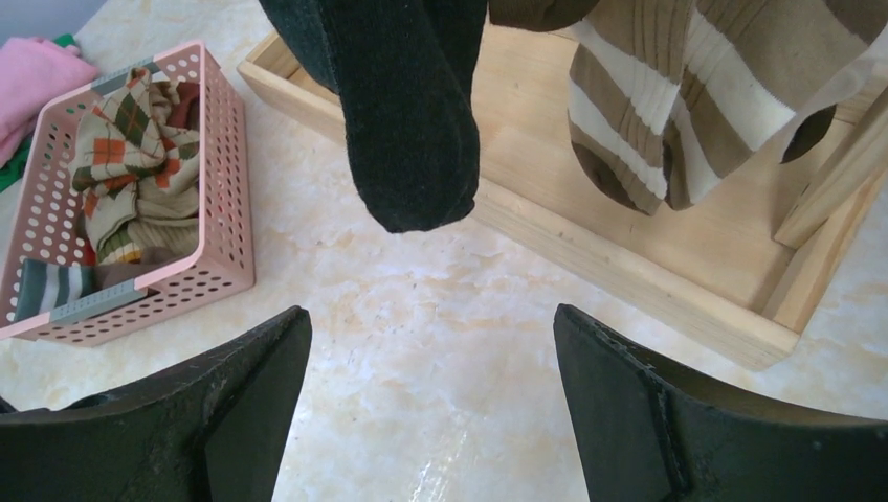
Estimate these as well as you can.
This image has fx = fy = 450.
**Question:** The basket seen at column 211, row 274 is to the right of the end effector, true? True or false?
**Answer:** False

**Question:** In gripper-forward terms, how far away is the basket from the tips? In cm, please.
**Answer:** About 15.6 centimeters

